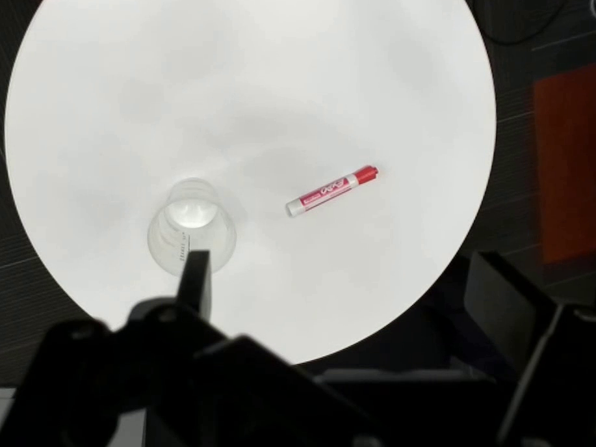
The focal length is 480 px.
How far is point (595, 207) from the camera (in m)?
1.50
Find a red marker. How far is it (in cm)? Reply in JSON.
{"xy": [332, 192], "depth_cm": 58.2}
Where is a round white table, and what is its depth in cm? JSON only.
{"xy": [108, 95], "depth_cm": 53.8}
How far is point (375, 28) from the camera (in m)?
0.54
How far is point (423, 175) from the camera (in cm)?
61.2
